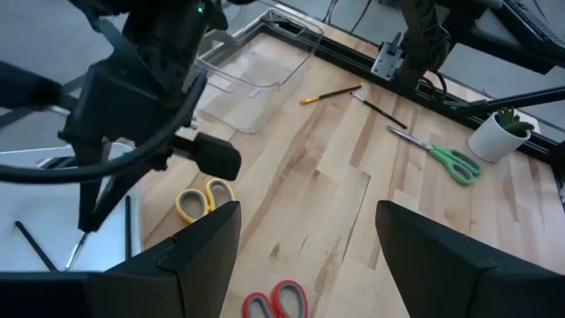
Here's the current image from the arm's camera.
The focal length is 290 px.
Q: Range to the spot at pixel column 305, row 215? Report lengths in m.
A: ~0.406 m.
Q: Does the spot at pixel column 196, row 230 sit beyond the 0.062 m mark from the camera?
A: Yes.
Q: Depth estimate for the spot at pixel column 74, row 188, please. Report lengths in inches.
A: ~13.5 in.
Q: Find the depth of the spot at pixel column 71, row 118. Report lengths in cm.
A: ~19.0 cm.
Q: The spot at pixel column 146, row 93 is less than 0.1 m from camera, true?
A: No.
